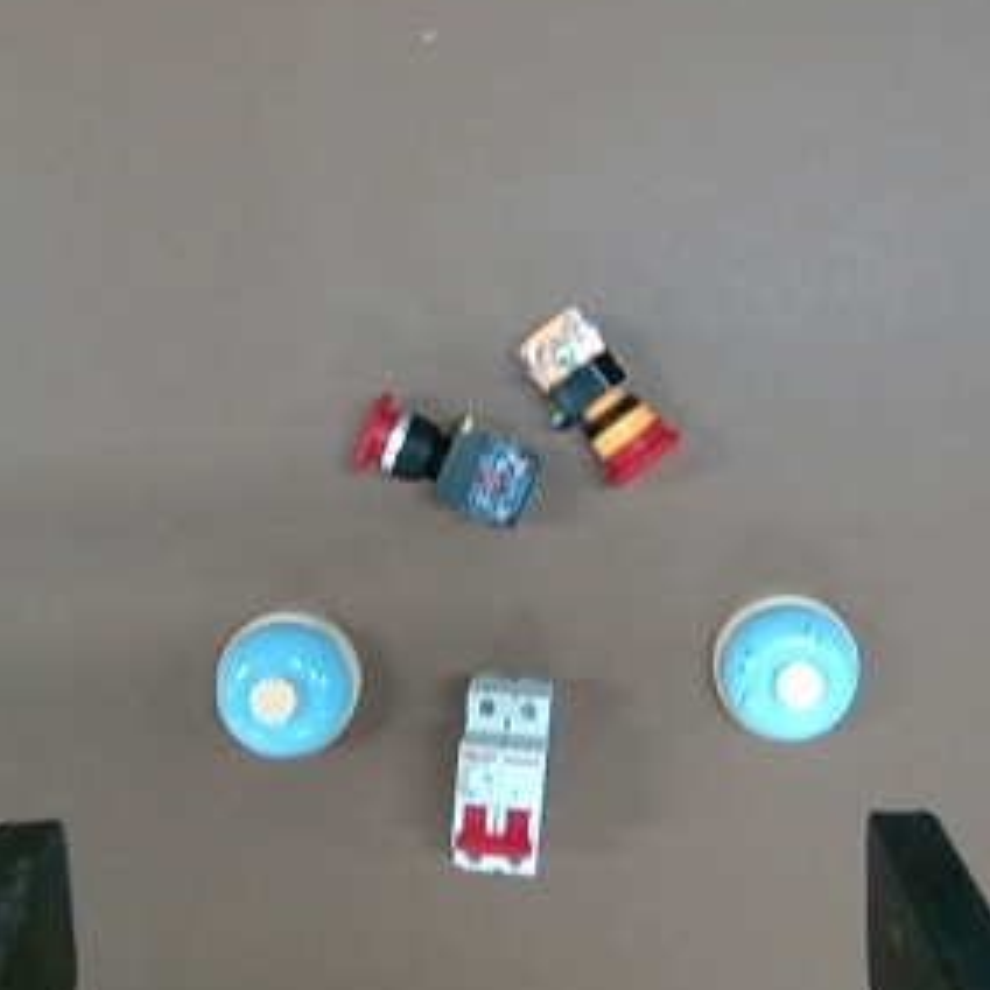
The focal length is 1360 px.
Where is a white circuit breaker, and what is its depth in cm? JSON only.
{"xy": [505, 708], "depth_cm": 57.6}
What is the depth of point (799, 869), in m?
0.61
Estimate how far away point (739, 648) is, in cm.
58.7
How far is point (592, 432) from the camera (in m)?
0.59
